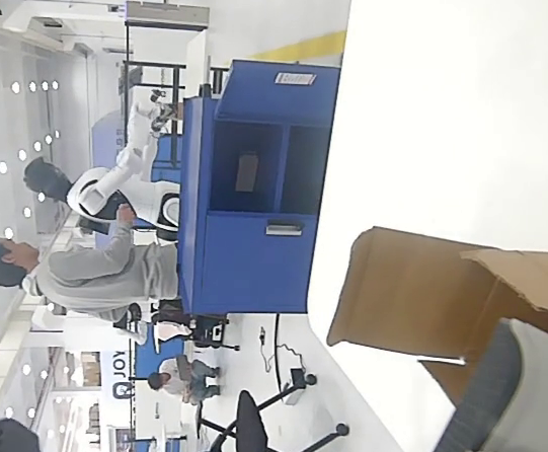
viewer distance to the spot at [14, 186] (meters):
6.37
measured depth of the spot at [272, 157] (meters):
1.50
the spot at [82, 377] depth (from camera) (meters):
5.21
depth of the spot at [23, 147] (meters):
6.49
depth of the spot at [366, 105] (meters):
0.67
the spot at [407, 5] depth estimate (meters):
0.59
